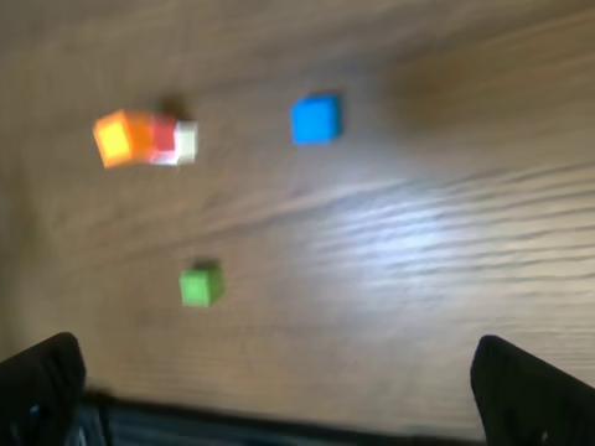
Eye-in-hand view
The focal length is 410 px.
**Question:** What depth does the camera see the red-and-white block at column 176, row 140 at in cm? Roughly is fine.
**Answer:** Approx. 31 cm

**Question:** Is the point at column 99, row 374 more in the foreground than the point at column 527, row 56?
**Answer:** No

**Question:** How far away does the point at column 558, row 102 sit from the point where this was shot in cm? Roughly is fine.
**Answer:** Approx. 25 cm

**Question:** distance camera the point at column 485, row 359
(Unit: cm) Roughly is fine.
**Answer:** Approx. 9 cm

**Question:** How far apart, point to point, are the point at column 99, row 374 and the red-and-white block at column 176, row 140 in cm? Roughly is fine.
**Answer:** Approx. 29 cm

**Question:** Camera-to-point at column 541, row 312 range in cm? Roughly is fine.
**Answer:** Approx. 27 cm

**Question:** How much further away from here is the point at column 327, row 233 than the point at column 465, row 112 in cm? Roughly is fine.
**Answer:** Approx. 5 cm

